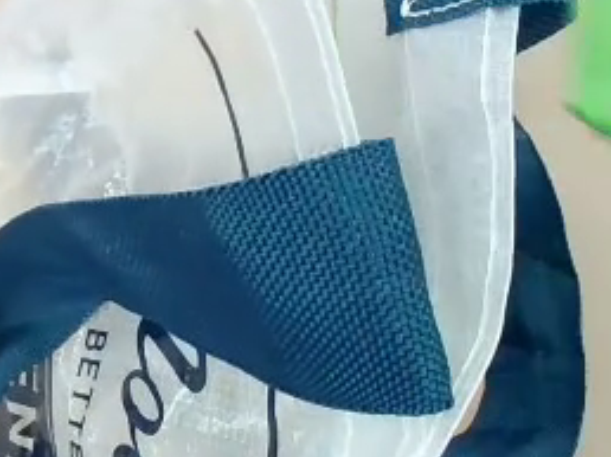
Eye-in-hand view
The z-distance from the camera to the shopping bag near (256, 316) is 122 mm.
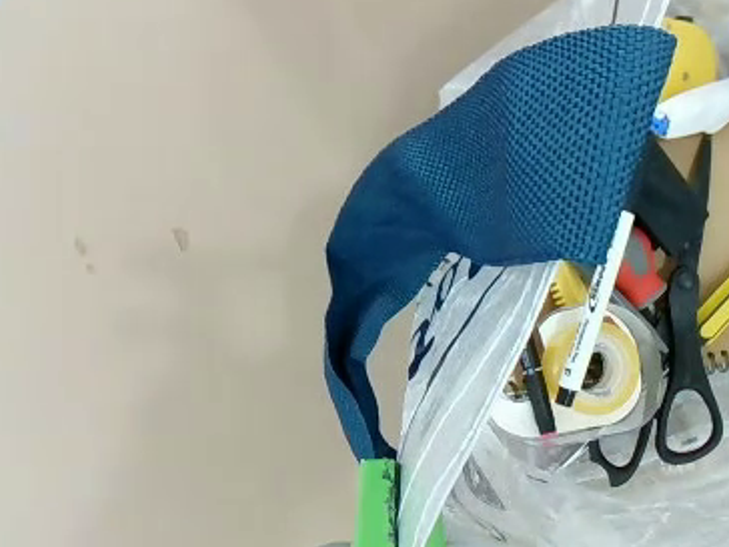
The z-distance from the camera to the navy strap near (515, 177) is 105 mm.
